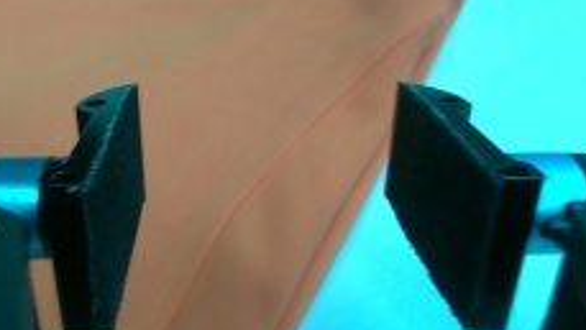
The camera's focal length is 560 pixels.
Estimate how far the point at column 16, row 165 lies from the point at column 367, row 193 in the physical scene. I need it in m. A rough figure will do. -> 0.12
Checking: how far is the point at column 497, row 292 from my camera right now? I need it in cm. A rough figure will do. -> 9
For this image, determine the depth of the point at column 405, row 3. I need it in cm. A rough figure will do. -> 23
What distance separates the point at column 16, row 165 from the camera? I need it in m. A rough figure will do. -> 0.08
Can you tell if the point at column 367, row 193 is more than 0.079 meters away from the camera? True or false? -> true
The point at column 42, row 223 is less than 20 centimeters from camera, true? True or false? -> true
